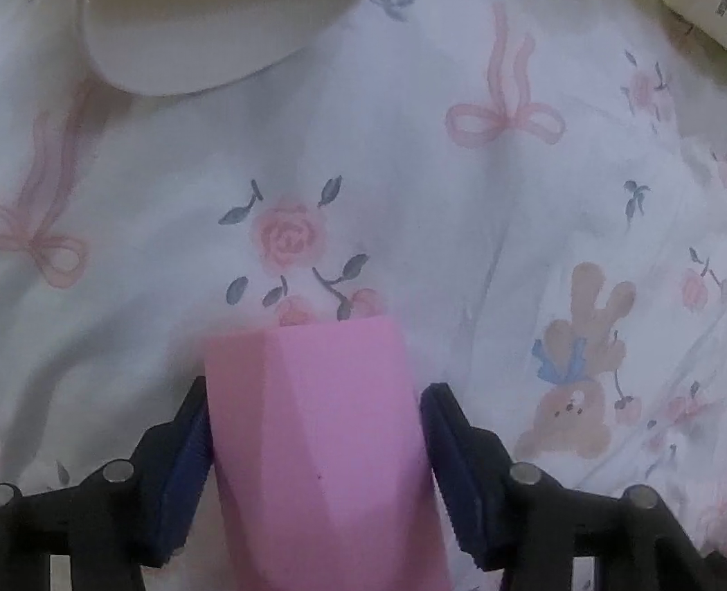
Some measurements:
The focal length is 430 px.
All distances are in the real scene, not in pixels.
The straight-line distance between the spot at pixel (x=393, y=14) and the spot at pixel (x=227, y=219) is 9 centimeters.
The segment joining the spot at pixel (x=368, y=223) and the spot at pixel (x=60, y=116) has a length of 11 centimeters.
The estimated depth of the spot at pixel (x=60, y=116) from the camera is 10 centimeters.
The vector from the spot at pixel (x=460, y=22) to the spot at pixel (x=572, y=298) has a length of 11 centimeters.
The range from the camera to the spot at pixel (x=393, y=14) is 13 centimeters.
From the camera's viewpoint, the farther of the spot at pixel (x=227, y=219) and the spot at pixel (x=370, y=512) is the spot at pixel (x=227, y=219).
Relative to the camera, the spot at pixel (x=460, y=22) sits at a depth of 13 centimeters.
